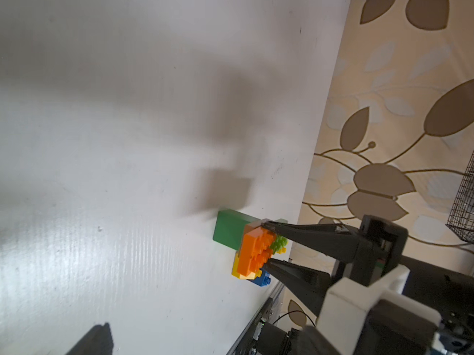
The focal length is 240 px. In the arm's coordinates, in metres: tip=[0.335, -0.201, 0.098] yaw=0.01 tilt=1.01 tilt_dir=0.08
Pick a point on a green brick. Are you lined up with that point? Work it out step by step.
Green brick: pixel (231, 221)
Where the gripper would land, going straight down: (79, 264)
Offset right in the picture: about 0.151 m
Offset up in the picture: about -0.038 m (measured parallel to the ground, though from here the point appears above the landing spot)
Picture right, in the arm's axes = (cos(yaw), sin(yaw)) = (cos(0.01), sin(0.01)) = (1.000, 0.010)
Picture up, in the arm's axes = (-sin(yaw), cos(yaw)) = (-0.010, 1.000)
Move = offset right * picture right + offset up * picture up = 0.151 * (1.000, 0.010) + (-0.038) * (-0.010, 1.000) = (0.151, -0.036) m
New position = tip + move = (0.335, -0.201) + (0.151, -0.036) = (0.486, -0.237) m
Distance to move = sqrt(0.151^2 + (-0.036)^2) = 0.155 m
Lined up (within 0.02 m)? 0.155 >= 0.02, so no
